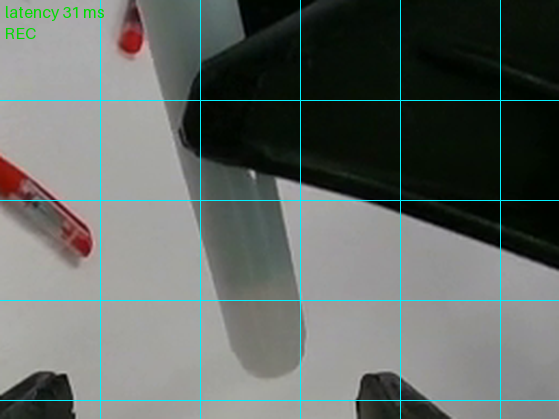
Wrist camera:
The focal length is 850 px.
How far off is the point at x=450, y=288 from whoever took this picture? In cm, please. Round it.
49 cm
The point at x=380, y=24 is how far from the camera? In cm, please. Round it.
12 cm
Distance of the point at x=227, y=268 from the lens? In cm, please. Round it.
14 cm
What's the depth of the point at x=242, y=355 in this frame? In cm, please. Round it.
15 cm
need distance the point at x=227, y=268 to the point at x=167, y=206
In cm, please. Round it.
23 cm
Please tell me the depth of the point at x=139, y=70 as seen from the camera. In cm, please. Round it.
38 cm
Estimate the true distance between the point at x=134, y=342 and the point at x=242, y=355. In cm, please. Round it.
19 cm
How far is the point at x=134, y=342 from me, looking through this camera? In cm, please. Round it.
33 cm
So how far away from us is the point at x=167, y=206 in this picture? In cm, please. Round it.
36 cm
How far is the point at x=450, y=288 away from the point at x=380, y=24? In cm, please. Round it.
38 cm
